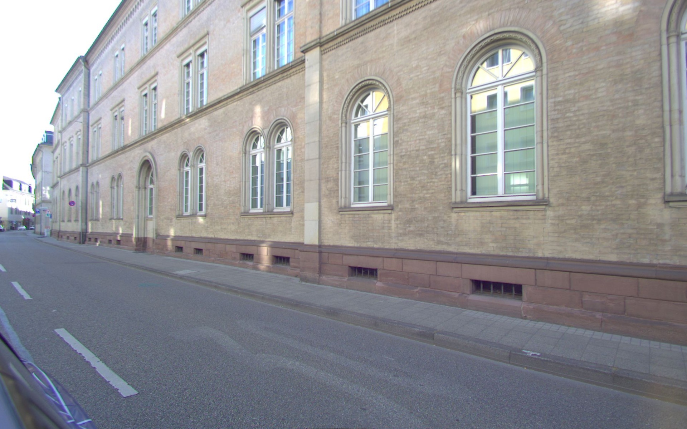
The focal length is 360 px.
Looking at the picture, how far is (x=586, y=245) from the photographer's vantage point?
5080 mm

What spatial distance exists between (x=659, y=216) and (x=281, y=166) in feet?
30.4

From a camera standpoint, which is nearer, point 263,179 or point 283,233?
point 283,233

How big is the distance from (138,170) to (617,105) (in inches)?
806

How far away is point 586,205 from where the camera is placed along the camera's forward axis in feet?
16.7

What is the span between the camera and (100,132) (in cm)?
2623

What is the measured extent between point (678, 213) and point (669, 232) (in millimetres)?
245

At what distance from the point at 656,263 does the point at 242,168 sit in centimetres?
1065

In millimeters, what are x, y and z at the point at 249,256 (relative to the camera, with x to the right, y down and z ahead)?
(-2987, 1422, 12066)

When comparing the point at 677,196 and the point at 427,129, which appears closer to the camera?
the point at 677,196

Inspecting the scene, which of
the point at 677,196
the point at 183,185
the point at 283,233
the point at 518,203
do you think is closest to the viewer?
the point at 677,196

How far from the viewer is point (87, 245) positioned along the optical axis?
2650 centimetres

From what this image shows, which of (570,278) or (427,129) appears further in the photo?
(427,129)

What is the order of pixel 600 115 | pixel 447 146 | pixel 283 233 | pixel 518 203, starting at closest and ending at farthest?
pixel 600 115, pixel 518 203, pixel 447 146, pixel 283 233

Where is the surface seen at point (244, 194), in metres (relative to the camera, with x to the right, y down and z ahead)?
(-3.14, -0.62, 12.02)

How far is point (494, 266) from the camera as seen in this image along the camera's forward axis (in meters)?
5.86

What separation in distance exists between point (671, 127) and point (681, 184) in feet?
2.29

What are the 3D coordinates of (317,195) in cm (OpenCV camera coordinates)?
(-51, -42, 885)

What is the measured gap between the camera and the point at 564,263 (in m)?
5.23

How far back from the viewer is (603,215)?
493cm

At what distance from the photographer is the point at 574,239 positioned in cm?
519

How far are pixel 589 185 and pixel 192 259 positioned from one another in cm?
1327

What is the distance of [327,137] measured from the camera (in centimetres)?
877
